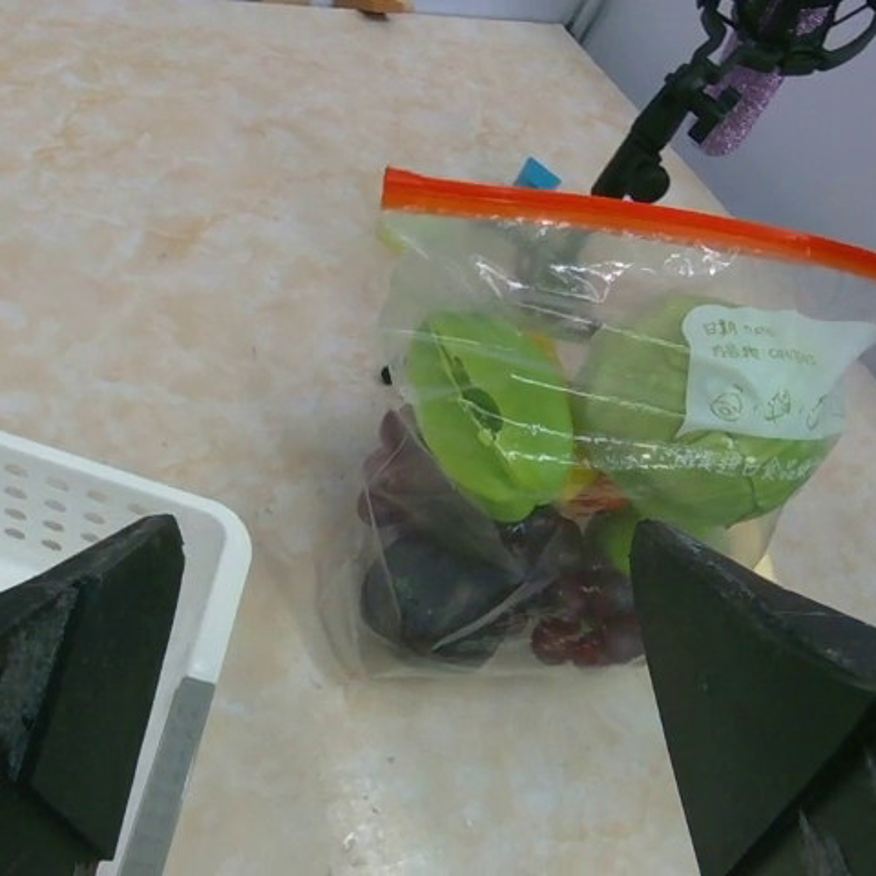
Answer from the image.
Input: If I wanted my jaws lined up with the bag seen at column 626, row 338, how far would I slide sideways? A rough figure will do.
Output: 8 cm to the right
Input: Report the distance the zipper seen at column 417, row 192 lies ahead of the fingertips along the gripper's heading. A rough figure will do.
Output: 17 cm
Input: Side offset from my fingertips to the food seen at column 491, row 402? A rough figure will do.
Output: 3 cm to the right
Input: What forward distance along the gripper's axis separates the fingertips from the food seen at column 491, row 402? A rough figure will do.
Output: 11 cm
Input: how far forward must the claw go to be level with the bag
A rough figure will do.
Output: 13 cm
